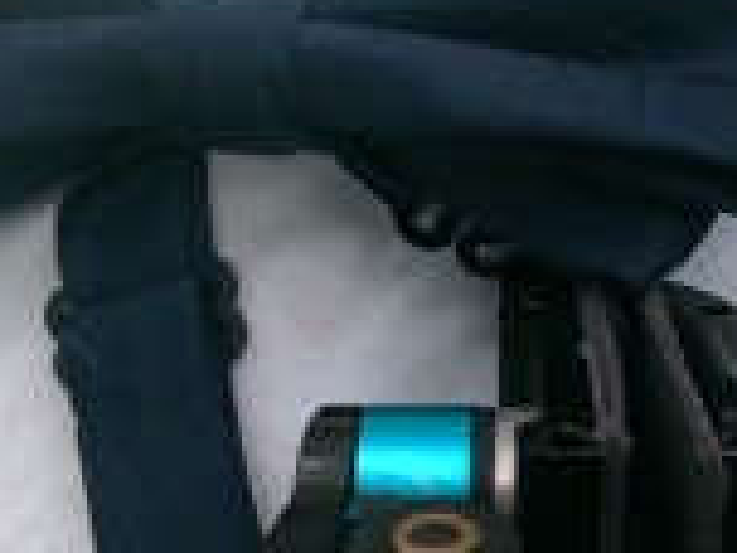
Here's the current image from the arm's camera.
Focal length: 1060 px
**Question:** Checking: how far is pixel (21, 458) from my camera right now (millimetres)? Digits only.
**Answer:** 129

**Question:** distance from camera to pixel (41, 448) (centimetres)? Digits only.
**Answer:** 13

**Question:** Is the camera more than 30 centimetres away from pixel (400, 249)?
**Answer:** No.

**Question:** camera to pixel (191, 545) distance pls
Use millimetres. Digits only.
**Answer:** 110

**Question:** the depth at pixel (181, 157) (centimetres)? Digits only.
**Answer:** 12

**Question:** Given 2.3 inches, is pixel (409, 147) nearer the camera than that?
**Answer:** No.

